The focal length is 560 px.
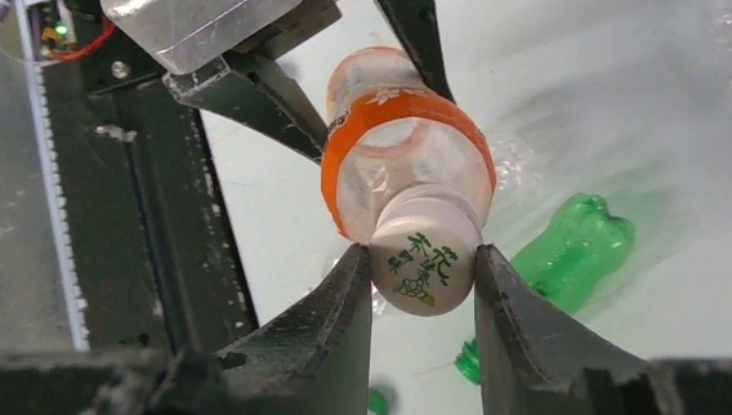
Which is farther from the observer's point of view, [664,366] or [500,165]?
[500,165]

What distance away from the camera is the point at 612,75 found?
1.518 feet

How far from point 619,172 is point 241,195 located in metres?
0.31

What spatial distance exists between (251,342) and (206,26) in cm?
7.9

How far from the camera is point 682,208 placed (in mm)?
425

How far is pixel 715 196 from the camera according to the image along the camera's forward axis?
0.42 meters

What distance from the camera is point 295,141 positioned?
0.24 metres

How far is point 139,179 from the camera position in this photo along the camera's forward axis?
47.9 centimetres

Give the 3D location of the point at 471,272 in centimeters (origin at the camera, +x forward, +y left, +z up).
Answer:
(14.2, -2.7, -1.7)

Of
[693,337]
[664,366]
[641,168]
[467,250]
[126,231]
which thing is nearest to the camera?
[664,366]

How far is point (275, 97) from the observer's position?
213mm

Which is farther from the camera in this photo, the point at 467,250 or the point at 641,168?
the point at 641,168

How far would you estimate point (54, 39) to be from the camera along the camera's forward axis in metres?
0.52

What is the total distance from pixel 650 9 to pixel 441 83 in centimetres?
35.5

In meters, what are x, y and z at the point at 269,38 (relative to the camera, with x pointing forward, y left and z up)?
(0.228, 0.038, 0.069)

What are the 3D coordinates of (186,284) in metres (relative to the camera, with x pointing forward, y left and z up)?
(0.451, 0.138, -0.059)

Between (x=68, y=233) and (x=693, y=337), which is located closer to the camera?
(x=693, y=337)

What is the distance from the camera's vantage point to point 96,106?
501mm

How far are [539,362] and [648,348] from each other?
1.286 ft

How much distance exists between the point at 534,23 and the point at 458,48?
0.07 metres

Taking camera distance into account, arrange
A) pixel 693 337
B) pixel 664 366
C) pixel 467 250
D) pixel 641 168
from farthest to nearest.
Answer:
pixel 641 168 → pixel 693 337 → pixel 467 250 → pixel 664 366

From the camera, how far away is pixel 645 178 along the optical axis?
435 millimetres

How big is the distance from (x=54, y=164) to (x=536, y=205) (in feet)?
1.31
